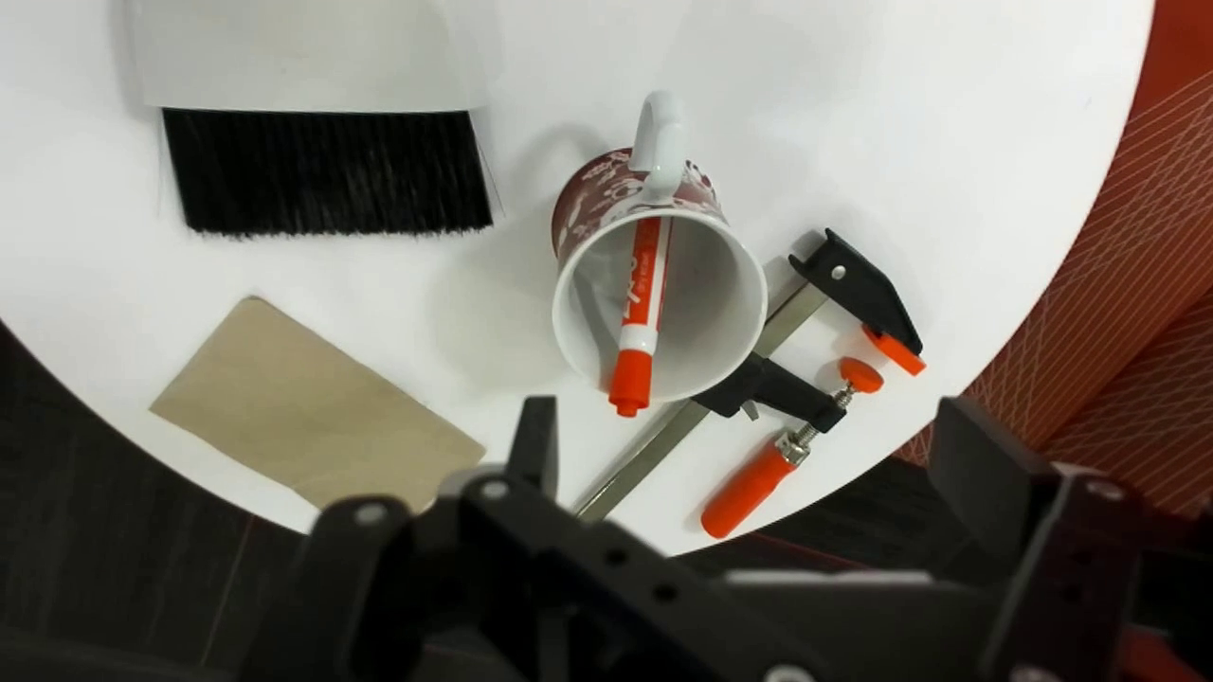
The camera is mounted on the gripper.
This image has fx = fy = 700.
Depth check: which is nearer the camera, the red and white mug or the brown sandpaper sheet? red and white mug
